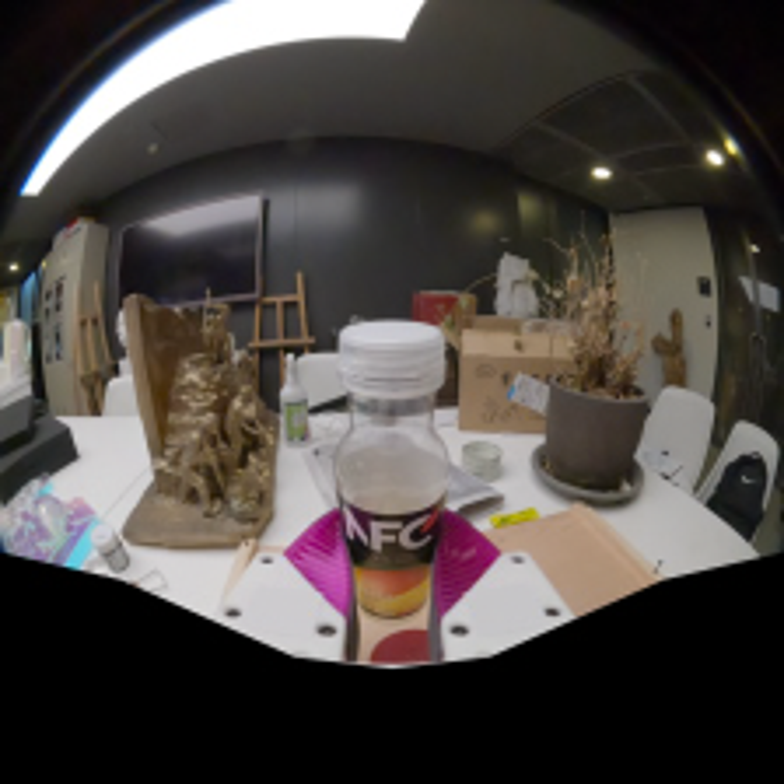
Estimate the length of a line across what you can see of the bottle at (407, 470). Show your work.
Real size ≈ 3.9 cm
Edge pixels: (337, 470), (446, 470)
Apparent size = 446 - 337 = 109 px
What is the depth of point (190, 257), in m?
1.83
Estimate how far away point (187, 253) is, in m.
1.81
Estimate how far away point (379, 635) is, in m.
0.25
